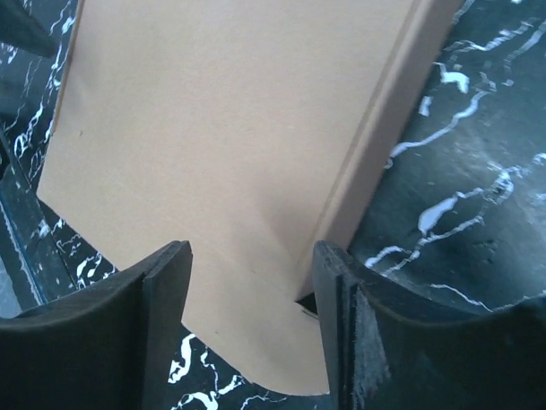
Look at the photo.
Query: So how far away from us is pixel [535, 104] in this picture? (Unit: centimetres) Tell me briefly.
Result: Pixel [535, 104] sits 18.2 cm from the camera.
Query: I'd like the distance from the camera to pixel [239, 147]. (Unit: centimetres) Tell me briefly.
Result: In this image, the depth of pixel [239, 147] is roughly 20.0 cm.
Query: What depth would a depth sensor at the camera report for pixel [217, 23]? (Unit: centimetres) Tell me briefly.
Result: In this image, the depth of pixel [217, 23] is roughly 20.6 cm.
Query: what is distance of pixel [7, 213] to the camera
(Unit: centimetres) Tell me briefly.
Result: The estimated depth of pixel [7, 213] from the camera is 47.3 cm.
